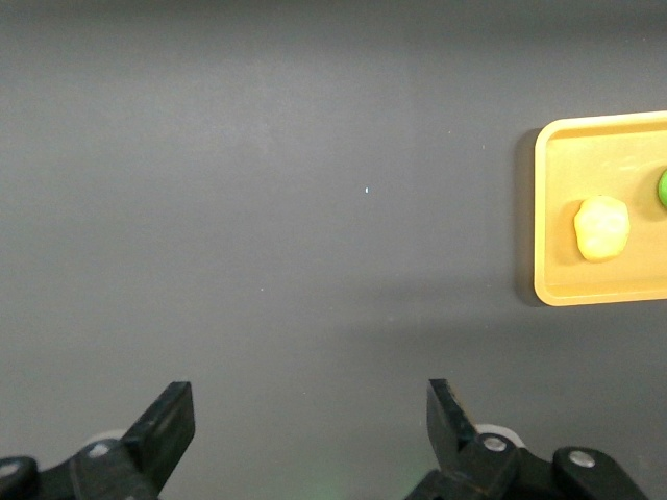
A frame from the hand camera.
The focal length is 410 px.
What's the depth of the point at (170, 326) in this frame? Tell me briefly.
About 25.3 inches.

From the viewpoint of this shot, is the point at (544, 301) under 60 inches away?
yes

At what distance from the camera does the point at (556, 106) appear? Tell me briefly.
The point at (556, 106) sits about 22.4 inches away.

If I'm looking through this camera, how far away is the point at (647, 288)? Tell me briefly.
23.5 inches.

